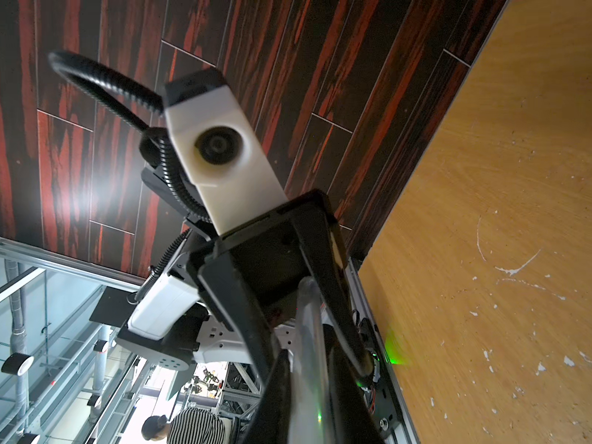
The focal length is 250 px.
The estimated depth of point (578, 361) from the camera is 8.6 in.
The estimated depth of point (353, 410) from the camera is 2.6 in.
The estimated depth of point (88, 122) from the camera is 24.6 in.
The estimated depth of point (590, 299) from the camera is 8.8 in.
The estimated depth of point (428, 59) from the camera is 21.4 in.
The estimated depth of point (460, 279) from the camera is 14.5 in.
